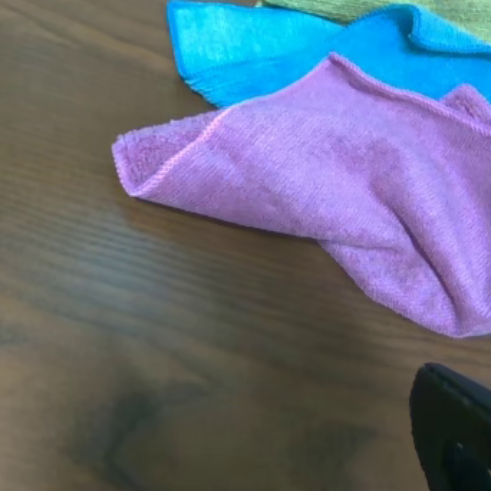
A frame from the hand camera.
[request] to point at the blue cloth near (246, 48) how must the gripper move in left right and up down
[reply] right 4.3cm; up 5.3cm
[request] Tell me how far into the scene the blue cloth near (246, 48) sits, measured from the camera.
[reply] about 31.1cm
